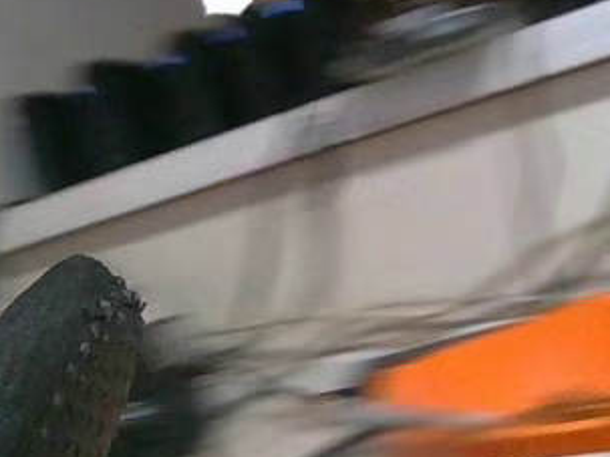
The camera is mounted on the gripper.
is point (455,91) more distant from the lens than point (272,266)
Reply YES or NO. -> NO
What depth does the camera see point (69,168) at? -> Estimated at 32.1 in.
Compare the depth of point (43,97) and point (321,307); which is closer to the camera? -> Point (321,307), I think.
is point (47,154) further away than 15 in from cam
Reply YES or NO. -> YES
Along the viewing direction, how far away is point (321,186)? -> It's about 26.5 in away.
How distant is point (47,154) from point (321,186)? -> Approximately 11.9 in.
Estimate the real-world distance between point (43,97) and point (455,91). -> About 17.1 in.
